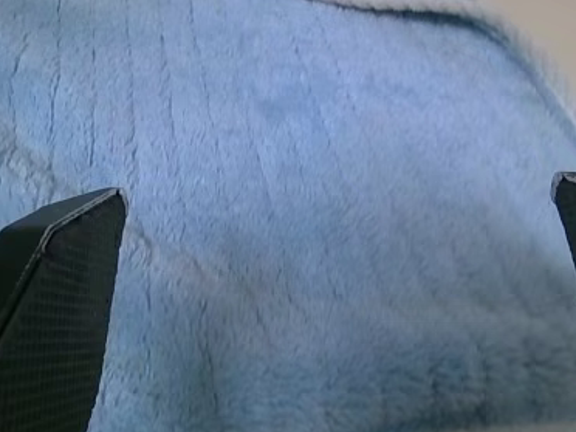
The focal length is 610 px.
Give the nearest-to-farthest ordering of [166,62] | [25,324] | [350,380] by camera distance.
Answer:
[25,324] < [350,380] < [166,62]

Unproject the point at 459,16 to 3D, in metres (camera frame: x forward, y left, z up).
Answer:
(0.235, -0.067, 0.079)

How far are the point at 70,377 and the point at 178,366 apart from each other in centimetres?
5.3

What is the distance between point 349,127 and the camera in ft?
0.618

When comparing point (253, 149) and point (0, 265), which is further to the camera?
point (253, 149)

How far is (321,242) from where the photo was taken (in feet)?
0.520

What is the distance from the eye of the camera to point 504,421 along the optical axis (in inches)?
5.16

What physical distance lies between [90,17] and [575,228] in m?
0.173

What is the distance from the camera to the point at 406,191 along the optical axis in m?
0.175

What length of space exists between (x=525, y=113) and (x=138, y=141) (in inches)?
5.02

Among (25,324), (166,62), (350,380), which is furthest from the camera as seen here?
(166,62)

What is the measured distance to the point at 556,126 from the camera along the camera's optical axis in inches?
7.96

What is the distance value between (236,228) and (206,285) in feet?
0.064

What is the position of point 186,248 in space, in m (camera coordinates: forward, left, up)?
(0.151, 0.025, -0.008)

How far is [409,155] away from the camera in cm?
18.4

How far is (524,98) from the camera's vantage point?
0.210 meters

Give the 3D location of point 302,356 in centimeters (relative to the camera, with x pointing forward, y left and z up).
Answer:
(13.4, -0.3, -3.0)

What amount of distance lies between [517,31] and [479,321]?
13.5cm

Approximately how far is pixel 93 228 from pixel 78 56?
0.123 m

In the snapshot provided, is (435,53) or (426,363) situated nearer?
(426,363)

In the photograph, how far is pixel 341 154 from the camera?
0.181m

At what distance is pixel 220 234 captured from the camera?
0.155m

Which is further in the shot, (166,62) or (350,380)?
(166,62)
